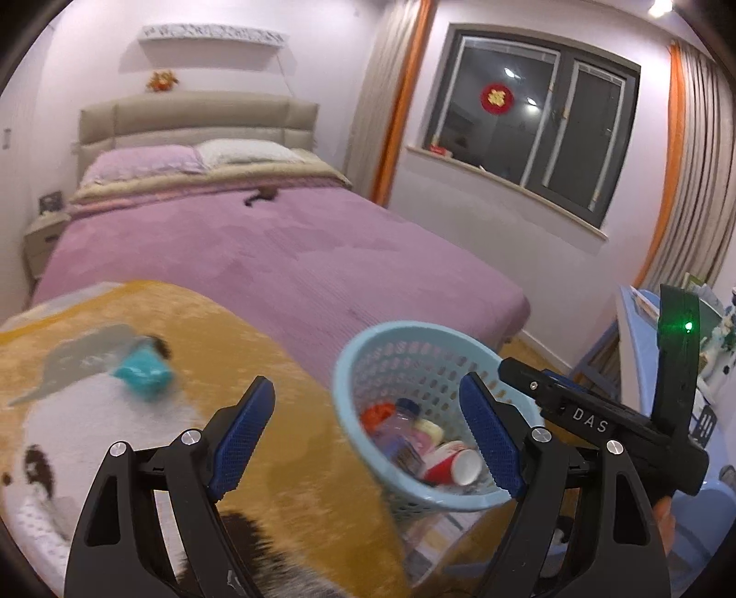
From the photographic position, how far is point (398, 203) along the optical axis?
2.258m

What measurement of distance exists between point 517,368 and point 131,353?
0.309 meters

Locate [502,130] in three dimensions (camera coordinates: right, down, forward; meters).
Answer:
(0.938, -1.228, 1.545)

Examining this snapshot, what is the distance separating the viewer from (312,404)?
0.229 m

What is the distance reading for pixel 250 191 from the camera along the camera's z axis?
133.6cm

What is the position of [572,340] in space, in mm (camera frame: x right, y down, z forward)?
(1327, 227, 1489)

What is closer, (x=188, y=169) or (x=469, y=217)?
(x=188, y=169)

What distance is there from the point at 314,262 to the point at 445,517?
73.6cm

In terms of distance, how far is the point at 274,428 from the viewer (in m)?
0.199

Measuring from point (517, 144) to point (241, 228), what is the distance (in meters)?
1.779

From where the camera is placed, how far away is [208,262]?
2.314 ft

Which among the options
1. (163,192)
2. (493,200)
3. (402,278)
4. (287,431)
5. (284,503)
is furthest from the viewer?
(493,200)

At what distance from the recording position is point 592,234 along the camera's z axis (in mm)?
1252

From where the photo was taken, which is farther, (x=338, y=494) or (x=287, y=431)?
(x=287, y=431)

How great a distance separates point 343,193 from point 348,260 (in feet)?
3.142

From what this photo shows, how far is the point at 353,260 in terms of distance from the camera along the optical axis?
2.989 ft

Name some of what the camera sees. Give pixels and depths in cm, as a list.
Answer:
- yellow blanket (258, 350): 25.7 cm
- purple bed (322, 249): 92.4 cm
- teal wad (143, 373): 17.2 cm

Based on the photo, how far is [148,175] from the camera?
986 millimetres
